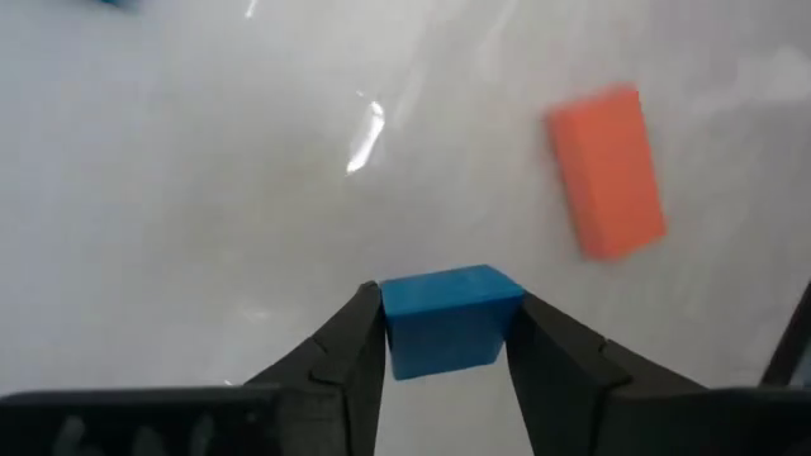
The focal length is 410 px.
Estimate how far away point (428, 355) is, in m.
0.098
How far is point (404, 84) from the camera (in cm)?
14.3
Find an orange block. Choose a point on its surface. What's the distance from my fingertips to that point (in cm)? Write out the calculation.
Where the fingertips would meet: pixel (447, 303), depth ≈ 11.0 cm
Orange block: pixel (598, 133), depth ≈ 15.1 cm
Ahead = object depth - fingertip depth = 15.1 - 11.0 = 4.1 cm
Right of the fingertips ≈ 6.0 cm
Down from the fingertips ≈ -5.5 cm
Straight-line distance = √(ahead² + right² + down²) = √(4.1² + 6.0² + (-5.5)²) = 9.1 cm
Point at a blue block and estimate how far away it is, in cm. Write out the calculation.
Location: (449, 308)
Edges: (388, 331), (515, 310)
Apparent span = √((515 - 388)² + (331 - 310)²) = 129 px
Physical span ≈ 2.9 cm
Distance = focal length · physical span / apparent span = 410 · 2.9 / 129 = 9.2 cm
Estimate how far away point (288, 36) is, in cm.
13.1
